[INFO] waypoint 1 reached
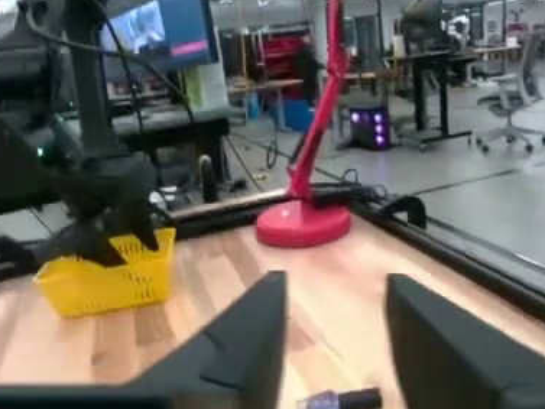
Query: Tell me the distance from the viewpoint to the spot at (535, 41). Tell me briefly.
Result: The camera is 4275 millimetres from the spot at (535, 41).
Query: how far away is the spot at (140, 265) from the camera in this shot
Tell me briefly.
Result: 529 millimetres.
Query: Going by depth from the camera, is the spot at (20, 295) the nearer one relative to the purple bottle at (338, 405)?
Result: no
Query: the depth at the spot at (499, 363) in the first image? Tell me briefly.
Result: I'd estimate 62 millimetres.
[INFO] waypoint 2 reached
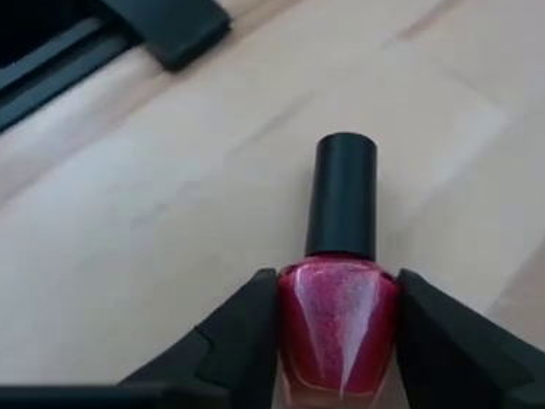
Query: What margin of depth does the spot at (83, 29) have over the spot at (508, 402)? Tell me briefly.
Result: That's about 85 millimetres.
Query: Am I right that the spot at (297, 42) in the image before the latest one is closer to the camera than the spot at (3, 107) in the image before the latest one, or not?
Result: no
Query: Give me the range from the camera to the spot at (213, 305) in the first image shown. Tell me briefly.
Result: 535 millimetres.
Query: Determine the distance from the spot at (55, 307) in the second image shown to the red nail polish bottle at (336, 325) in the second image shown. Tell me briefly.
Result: It's about 63 millimetres.
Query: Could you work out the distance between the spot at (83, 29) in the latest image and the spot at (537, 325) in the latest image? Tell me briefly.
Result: My estimate is 143 millimetres.
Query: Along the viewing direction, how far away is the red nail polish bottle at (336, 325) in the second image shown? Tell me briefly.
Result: I'd estimate 88 millimetres.
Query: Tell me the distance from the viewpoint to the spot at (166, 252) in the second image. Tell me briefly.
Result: The spot at (166, 252) in the second image sits about 110 millimetres away.
